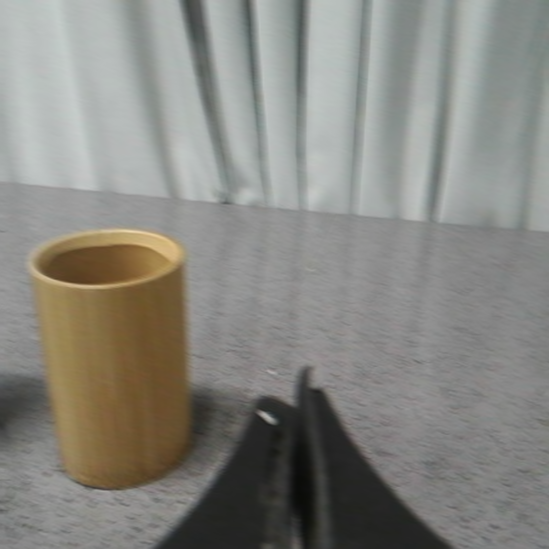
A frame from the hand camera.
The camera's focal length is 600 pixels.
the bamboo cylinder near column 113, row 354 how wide 7.8 cm
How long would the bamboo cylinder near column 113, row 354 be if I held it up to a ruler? 15.2 cm
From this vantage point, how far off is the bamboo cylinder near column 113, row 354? 30.9 cm
